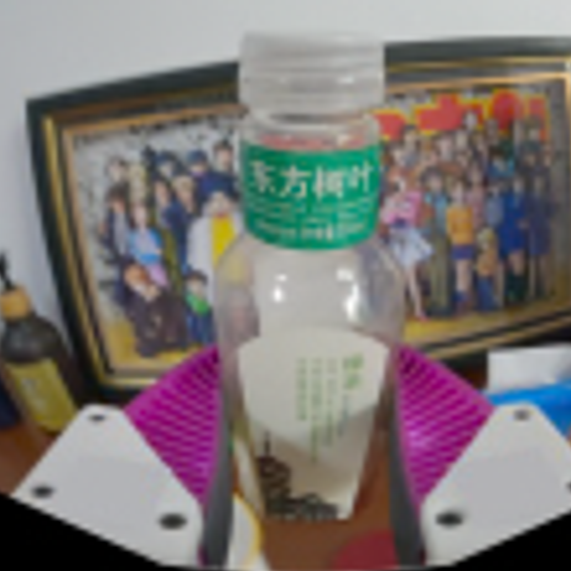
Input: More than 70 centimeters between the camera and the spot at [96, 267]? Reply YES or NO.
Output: NO
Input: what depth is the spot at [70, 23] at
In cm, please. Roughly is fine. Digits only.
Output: 39
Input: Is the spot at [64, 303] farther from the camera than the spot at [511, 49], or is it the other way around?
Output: spot at [64, 303]
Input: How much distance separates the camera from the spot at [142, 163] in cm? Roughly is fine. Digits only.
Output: 42
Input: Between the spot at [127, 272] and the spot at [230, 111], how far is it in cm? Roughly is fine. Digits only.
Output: 20
